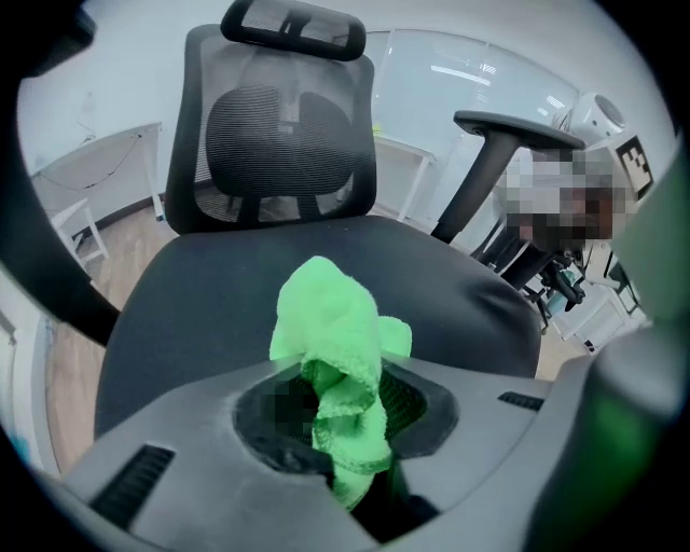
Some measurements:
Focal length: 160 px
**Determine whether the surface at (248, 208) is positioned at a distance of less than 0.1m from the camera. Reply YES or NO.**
NO

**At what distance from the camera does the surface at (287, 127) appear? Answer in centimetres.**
26.4cm

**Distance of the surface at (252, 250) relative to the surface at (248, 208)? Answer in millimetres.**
162mm

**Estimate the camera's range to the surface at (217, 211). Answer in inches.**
10.6in

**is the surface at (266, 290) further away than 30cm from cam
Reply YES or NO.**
NO

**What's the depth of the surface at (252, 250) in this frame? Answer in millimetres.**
209mm

